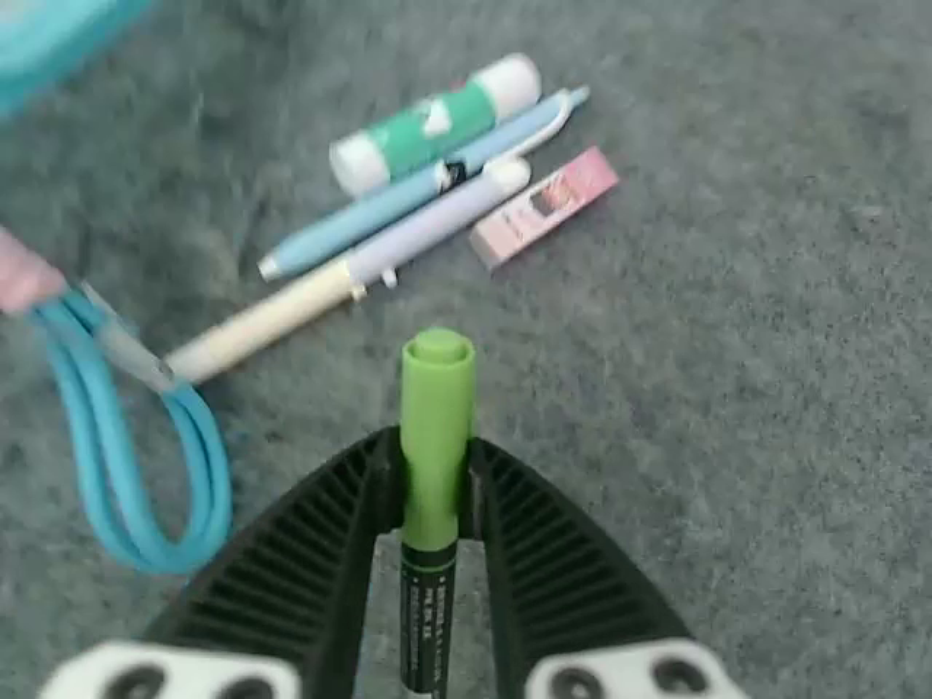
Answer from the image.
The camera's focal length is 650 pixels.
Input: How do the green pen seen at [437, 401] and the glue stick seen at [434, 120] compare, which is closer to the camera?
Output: The green pen
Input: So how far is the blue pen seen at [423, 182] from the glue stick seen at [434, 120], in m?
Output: Roughly 0.022 m
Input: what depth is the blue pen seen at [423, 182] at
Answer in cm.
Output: Roughly 23.0 cm
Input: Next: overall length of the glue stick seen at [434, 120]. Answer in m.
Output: Roughly 0.086 m
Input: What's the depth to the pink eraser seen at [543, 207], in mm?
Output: Roughly 235 mm
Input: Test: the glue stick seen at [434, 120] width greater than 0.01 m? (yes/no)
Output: Yes
